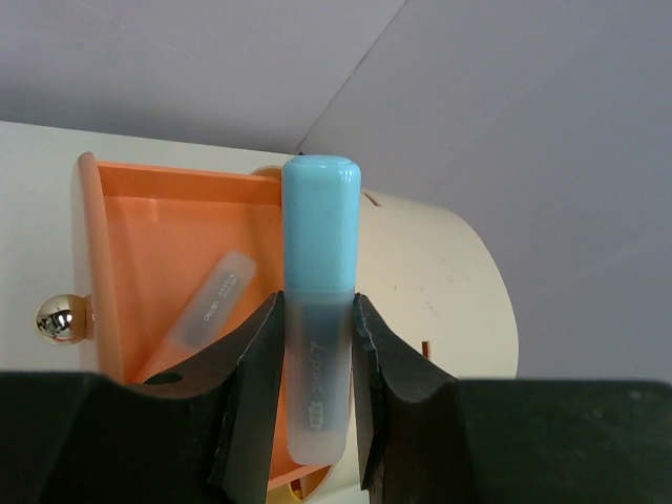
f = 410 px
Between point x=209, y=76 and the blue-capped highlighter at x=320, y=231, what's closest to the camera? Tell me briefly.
The blue-capped highlighter at x=320, y=231 is nearer the lens.

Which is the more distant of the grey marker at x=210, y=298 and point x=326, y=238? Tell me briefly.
The grey marker at x=210, y=298 is further away.

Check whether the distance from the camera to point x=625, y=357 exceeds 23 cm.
yes

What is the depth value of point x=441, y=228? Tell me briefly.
Roughly 30.3 cm from the viewpoint.

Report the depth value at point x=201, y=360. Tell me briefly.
I'd estimate 8.6 cm.

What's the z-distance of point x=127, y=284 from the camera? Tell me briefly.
Estimated at 21.2 cm.

